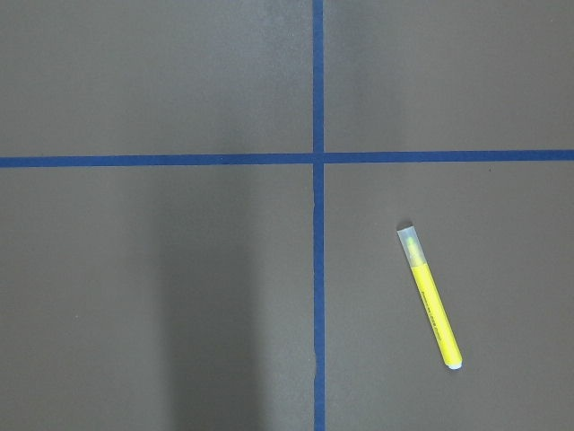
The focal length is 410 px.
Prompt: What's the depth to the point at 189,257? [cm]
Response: Roughly 39.6 cm.

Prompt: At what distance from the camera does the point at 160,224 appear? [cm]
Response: Somewhere near 39.8 cm.

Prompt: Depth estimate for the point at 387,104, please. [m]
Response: 0.392 m or so.

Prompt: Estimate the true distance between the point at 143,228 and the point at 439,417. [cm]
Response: That's roughly 33.0 cm.

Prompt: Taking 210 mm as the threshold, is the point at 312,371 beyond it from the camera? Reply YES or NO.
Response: YES

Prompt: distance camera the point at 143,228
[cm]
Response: 39.8 cm or so.

